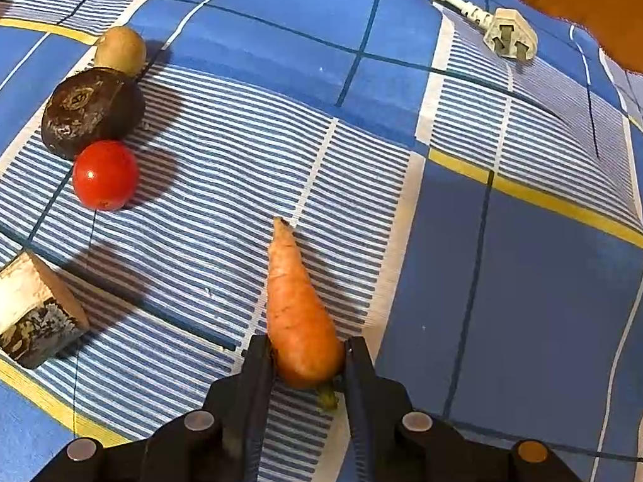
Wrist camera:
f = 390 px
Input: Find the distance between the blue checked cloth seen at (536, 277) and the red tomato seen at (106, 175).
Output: My estimate is 17.7 centimetres.
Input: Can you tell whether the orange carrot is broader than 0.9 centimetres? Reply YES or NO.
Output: YES.
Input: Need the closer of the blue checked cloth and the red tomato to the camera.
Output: The red tomato is the nearer one.
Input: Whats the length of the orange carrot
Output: Probably 6.7 centimetres.
